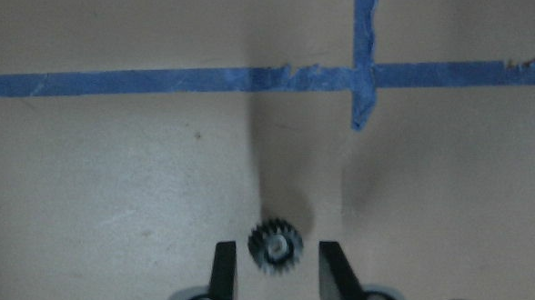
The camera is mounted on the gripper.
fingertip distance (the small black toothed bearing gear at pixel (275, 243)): 0.8 inches
